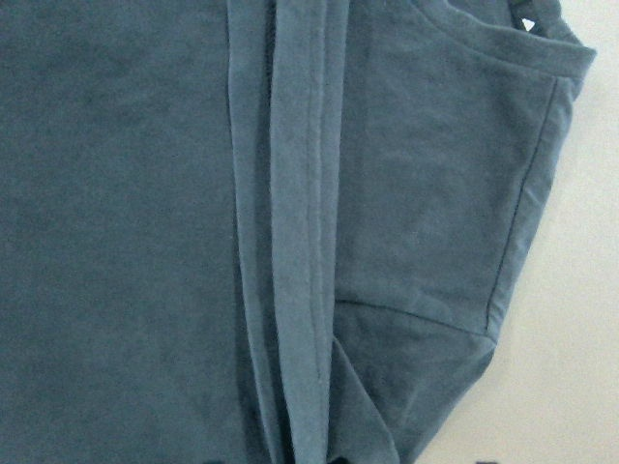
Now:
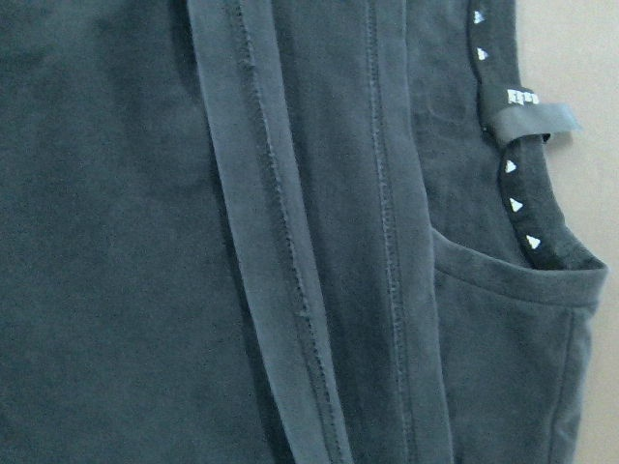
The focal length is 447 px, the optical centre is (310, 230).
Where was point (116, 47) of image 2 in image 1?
out of view
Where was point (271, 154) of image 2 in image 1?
out of view
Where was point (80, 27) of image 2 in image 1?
out of view
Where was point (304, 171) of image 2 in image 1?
out of view
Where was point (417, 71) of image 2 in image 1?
out of view
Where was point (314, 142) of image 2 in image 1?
out of view
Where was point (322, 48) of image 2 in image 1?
out of view
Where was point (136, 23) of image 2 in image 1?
out of view
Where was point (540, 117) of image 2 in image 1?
out of view
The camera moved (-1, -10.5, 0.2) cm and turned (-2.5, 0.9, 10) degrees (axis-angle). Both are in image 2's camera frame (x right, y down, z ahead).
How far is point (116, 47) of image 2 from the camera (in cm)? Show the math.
In image 1: out of view, so can't triangulate
Depth by eye: about 18.4 cm
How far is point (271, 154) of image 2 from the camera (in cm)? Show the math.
In image 1: out of view, so can't triangulate
Depth by eye: about 19.2 cm
